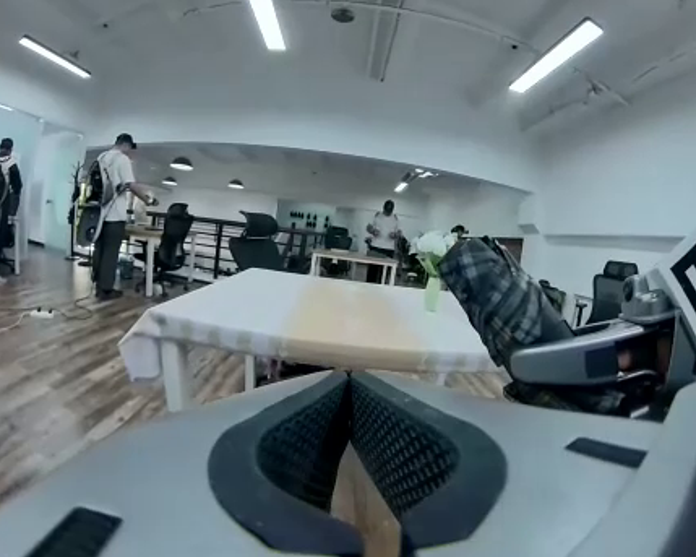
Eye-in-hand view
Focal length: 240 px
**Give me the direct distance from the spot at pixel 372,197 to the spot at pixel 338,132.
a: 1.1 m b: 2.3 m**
b

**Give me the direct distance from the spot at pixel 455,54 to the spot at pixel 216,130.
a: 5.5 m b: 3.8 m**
b

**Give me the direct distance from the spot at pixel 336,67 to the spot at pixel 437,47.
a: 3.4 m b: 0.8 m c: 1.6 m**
c

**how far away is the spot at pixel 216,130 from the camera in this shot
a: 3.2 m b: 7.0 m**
a

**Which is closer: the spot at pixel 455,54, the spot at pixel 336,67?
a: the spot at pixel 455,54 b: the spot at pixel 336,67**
a

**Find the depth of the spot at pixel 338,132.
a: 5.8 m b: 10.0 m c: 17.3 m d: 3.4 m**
d

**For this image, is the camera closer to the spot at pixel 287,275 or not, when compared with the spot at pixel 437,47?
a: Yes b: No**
a

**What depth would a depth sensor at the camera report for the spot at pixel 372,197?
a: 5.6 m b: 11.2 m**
a

